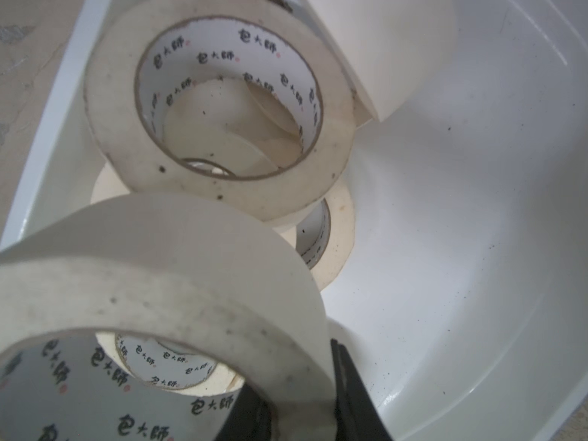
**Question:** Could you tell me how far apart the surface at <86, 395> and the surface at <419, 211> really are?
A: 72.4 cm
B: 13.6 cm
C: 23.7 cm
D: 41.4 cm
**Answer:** C

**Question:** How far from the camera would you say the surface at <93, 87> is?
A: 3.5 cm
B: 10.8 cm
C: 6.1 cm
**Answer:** B

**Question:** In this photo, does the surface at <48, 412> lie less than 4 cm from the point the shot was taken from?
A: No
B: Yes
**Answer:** A

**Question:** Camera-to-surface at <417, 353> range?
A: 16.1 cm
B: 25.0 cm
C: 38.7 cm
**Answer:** B

